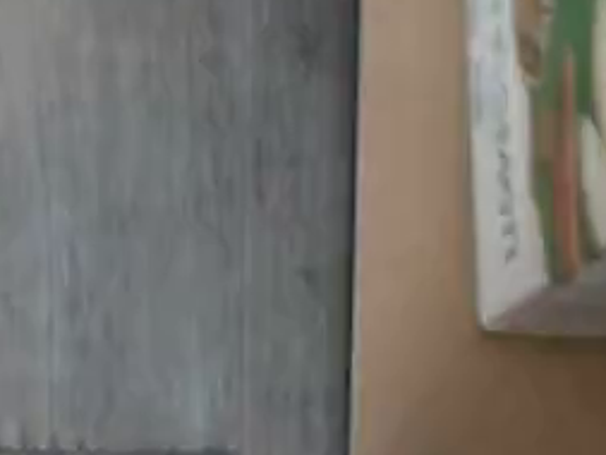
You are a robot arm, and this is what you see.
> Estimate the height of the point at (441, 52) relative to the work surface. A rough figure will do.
0 mm
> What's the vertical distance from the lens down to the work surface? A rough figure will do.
343 mm
